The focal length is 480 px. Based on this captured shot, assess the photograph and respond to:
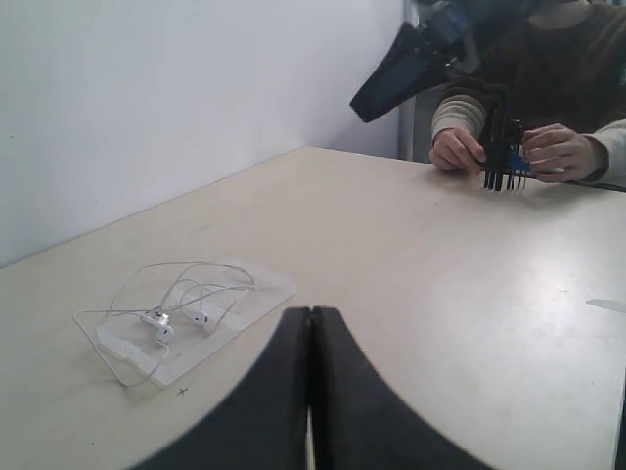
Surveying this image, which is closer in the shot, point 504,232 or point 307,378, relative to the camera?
point 307,378

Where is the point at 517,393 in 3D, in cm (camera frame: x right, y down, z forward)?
(17.2, 15.0, 40.5)

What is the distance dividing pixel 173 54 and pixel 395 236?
46.8 centimetres

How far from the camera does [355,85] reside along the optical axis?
1284 mm

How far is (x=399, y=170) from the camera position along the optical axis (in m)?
0.953

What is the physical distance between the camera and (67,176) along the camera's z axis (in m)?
0.696

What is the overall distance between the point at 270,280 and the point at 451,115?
2.543ft

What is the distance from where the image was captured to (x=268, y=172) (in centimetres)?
97.6

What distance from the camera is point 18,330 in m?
0.513

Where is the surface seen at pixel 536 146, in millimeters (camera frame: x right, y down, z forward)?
(366, -108, 788)

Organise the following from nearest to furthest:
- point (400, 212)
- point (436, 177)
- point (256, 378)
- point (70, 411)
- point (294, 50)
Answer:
point (256, 378), point (70, 411), point (400, 212), point (436, 177), point (294, 50)

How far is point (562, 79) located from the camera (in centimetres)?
112.2

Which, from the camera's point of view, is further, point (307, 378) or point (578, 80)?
point (578, 80)

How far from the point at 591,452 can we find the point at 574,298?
21.4 cm

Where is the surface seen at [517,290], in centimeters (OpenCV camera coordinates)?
(23.3, 8.7, 54.6)

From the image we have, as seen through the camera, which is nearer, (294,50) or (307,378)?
(307,378)

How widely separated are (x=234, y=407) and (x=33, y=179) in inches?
27.31

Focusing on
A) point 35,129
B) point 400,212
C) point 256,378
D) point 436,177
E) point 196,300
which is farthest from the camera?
point 436,177

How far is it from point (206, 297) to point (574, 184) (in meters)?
0.669

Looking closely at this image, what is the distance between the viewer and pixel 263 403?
0.244ft

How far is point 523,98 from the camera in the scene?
1174 millimetres

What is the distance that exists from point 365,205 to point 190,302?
0.356m

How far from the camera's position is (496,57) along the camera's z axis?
1206 millimetres
